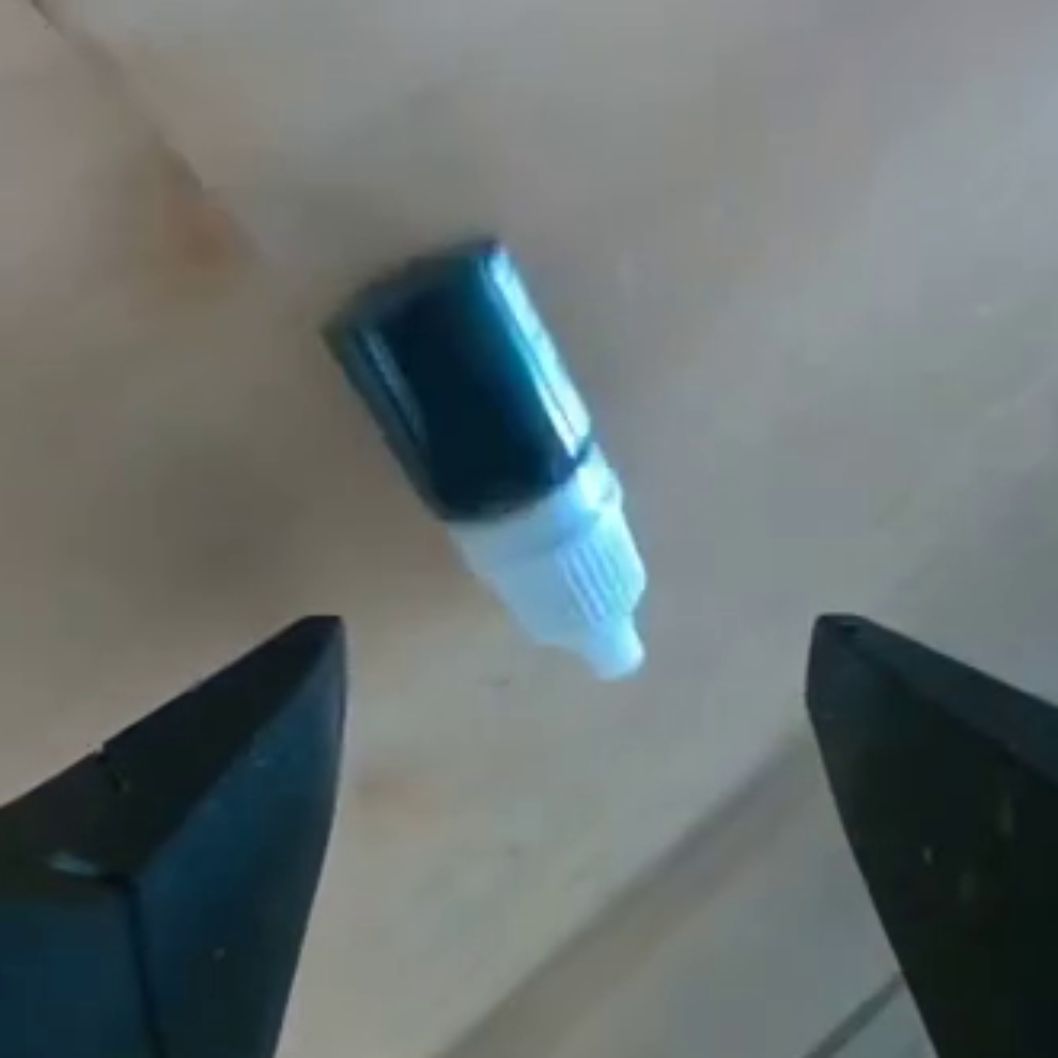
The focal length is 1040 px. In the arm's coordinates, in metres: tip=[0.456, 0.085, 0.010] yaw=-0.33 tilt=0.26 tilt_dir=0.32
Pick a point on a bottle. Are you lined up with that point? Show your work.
Bottle: pixel (440, 344)
Where the gripper would land: (600, 667)
Gap right in the picture ≈ -0.018 m
Gap up in the picture ≈ 0.034 m
Picture right, in the arm's axes = (cos(yaw), sin(yaw)) = (cos(-0.33), sin(-0.33)) = (0.946, -0.324)
Picture up, in the arm's axes = (-sin(yaw), cos(yaw)) = (0.324, 0.946)
Move = gap right * picture right + gap up * picture up = -0.018 * (0.946, -0.324) + 0.034 * (0.324, 0.946) = (-0.006, 0.038) m
Target = tip + move = (0.456, 0.085) + (-0.006, 0.038) = (0.450, 0.123) m
Distance to move = sqrt((-0.006)^2 + 0.038^2) = 0.038 m
Lined up (within 0.02 m)? 0.038 >= 0.02, so no
